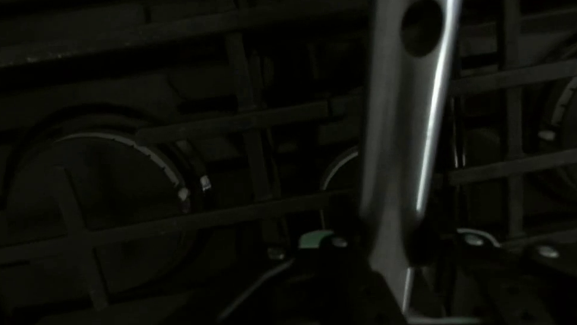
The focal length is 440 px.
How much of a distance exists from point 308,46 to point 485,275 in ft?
0.667

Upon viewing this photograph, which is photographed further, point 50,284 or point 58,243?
point 50,284

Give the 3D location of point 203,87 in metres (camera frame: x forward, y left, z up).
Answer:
(0.280, 0.054, 0.048)

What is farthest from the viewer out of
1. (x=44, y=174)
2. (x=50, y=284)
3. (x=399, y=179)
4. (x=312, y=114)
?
(x=50, y=284)

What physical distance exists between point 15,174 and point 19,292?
3.44 inches

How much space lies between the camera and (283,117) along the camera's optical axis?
23.0cm

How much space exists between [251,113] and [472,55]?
0.150 m

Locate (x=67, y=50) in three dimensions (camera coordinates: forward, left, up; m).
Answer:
(0.214, 0.106, 0.054)

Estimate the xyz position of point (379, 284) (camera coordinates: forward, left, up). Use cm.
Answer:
(9.8, -2.1, -2.8)

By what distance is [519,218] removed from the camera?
262 millimetres

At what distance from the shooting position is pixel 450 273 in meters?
0.129

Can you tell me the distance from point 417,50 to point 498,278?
70 millimetres

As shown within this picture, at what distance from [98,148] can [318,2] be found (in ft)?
0.516

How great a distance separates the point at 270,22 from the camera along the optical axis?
0.219m

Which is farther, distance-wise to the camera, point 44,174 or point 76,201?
point 44,174

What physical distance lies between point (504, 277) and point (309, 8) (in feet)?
0.532

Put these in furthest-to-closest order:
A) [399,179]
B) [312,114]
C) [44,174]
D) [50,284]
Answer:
[50,284], [44,174], [312,114], [399,179]

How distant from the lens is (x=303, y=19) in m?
0.221

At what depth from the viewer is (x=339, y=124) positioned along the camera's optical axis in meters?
0.287

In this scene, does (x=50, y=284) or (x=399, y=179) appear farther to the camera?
(x=50, y=284)

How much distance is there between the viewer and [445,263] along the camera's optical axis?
0.440ft

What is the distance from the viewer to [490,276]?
102mm

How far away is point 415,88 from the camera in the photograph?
0.133 m
